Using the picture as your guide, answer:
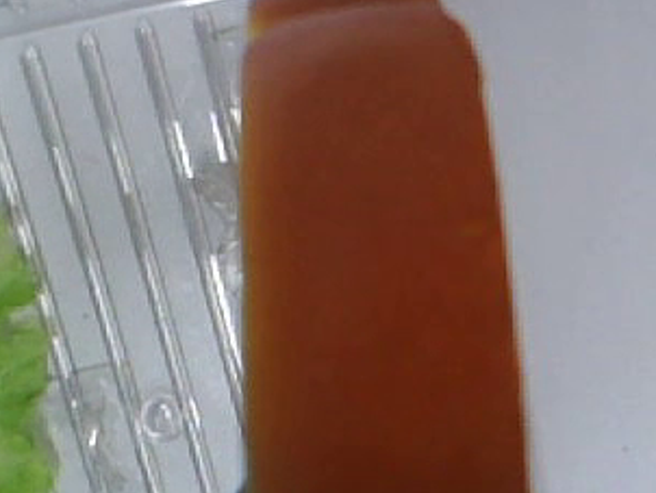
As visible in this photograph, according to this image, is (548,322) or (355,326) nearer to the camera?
(355,326)

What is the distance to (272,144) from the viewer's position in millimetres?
70

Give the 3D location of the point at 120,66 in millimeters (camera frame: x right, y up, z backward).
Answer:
(-40, 35, -210)

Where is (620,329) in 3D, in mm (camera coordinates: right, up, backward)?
(59, -17, -215)

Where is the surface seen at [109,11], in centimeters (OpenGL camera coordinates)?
(-4.1, 4.4, -20.6)

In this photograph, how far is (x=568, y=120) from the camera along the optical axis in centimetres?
20.6

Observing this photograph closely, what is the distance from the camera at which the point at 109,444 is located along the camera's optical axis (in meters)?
0.228

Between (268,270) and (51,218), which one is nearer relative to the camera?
(268,270)

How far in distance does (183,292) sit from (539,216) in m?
0.074

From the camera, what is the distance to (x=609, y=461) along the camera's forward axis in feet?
0.727

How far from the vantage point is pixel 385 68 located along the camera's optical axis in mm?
72

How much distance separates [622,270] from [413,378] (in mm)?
155

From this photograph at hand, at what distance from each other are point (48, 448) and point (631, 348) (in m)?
0.122

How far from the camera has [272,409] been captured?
2.62 inches

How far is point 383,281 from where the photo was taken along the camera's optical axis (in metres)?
0.067

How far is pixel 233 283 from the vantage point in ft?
0.719

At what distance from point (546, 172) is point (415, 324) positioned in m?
0.148

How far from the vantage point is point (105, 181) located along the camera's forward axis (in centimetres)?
21.6

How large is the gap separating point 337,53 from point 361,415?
25 millimetres

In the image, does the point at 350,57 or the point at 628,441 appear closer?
the point at 350,57

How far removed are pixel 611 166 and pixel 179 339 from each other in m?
0.094
